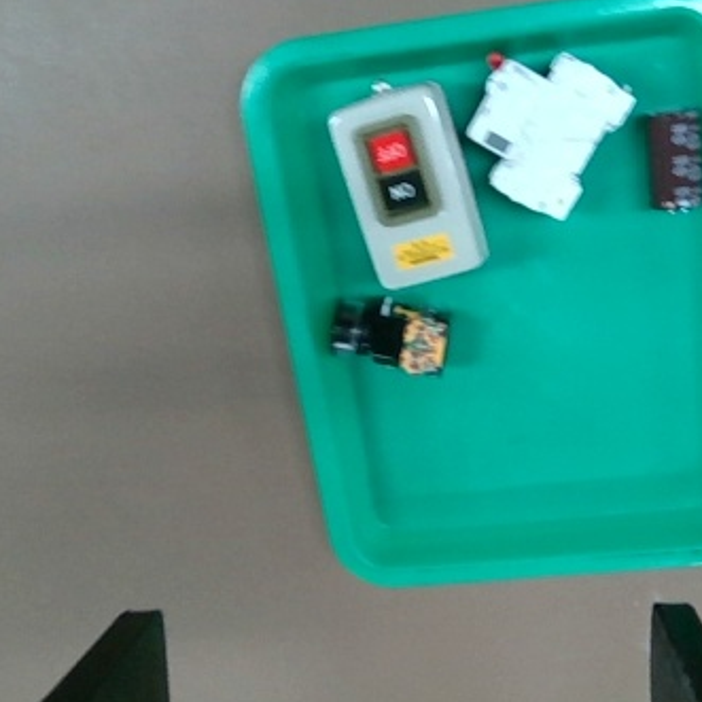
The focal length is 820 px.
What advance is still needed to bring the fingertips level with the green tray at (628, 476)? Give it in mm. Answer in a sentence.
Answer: Along where the gripper points, the separation between its tips and the green tray at (628, 476) is 345 mm.
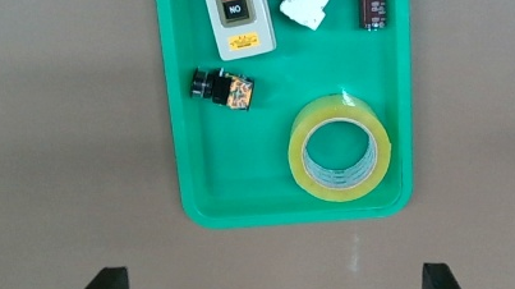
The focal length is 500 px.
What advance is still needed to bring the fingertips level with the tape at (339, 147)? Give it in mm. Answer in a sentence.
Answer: Along where the gripper points, the separation between its tips and the tape at (339, 147) is 419 mm.
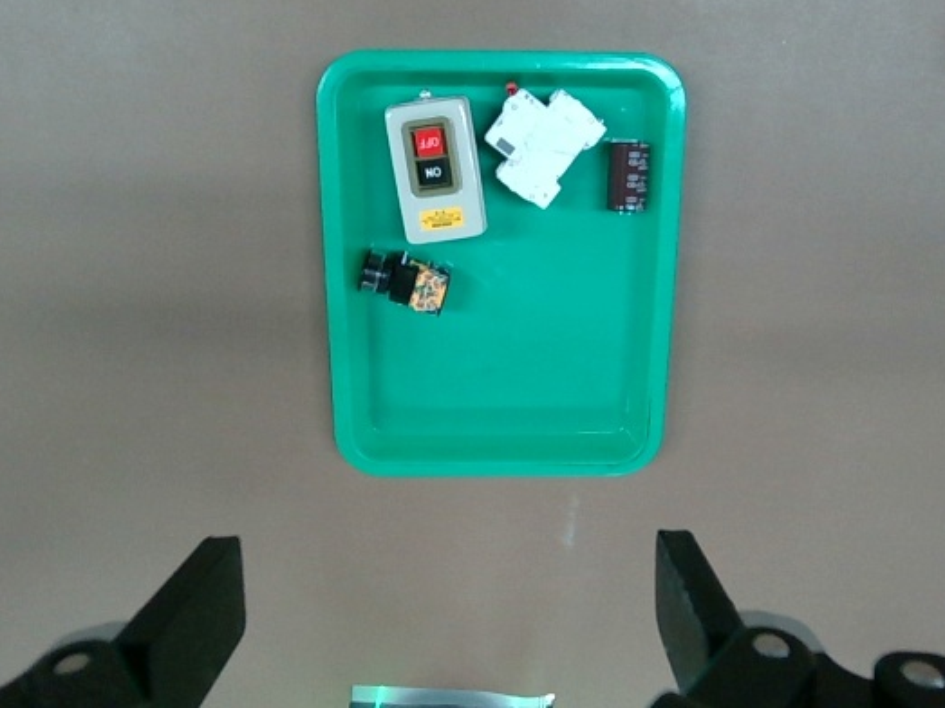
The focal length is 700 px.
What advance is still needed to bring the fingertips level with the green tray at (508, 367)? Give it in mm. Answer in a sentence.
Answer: Along where the gripper points, the separation between its tips and the green tray at (508, 367) is 412 mm.
